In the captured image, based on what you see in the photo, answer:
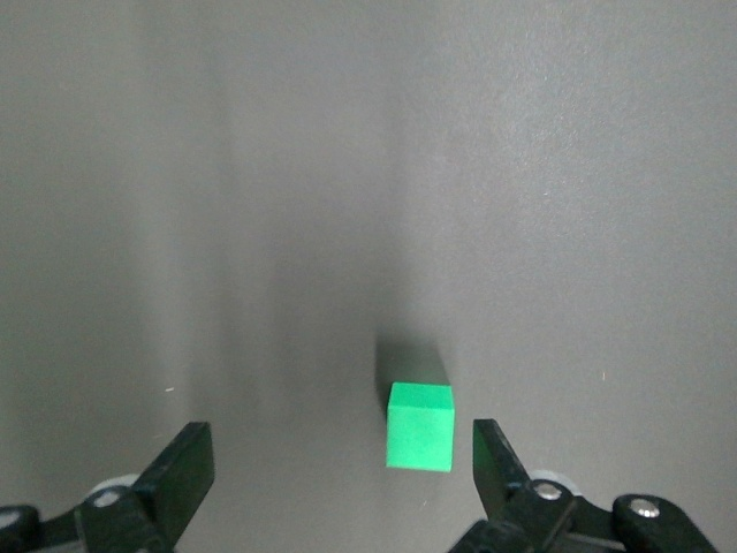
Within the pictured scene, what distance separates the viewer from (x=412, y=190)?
0.831 feet

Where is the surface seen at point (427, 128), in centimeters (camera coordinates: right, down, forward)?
(3.1, -8.5, 24.7)

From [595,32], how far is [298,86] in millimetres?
161

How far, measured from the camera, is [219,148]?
0.261m

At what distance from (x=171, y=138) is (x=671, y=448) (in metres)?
0.347

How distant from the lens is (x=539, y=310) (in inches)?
10.06

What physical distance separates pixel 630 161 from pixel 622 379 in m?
0.123

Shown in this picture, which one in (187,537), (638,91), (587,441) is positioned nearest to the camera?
(638,91)

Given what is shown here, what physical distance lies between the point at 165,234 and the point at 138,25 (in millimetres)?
120

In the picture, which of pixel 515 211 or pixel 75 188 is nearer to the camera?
pixel 515 211

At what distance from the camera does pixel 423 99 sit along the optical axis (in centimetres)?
24.5

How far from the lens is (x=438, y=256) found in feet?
0.844

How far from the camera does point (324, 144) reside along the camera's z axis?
0.835ft

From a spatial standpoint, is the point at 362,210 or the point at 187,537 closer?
the point at 362,210

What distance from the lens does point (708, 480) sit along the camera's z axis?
25.9 centimetres

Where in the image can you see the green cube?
[420, 427]

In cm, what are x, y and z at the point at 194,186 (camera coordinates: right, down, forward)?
(-10.7, -5.7, 26.6)

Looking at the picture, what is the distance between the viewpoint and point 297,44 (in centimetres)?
24.8
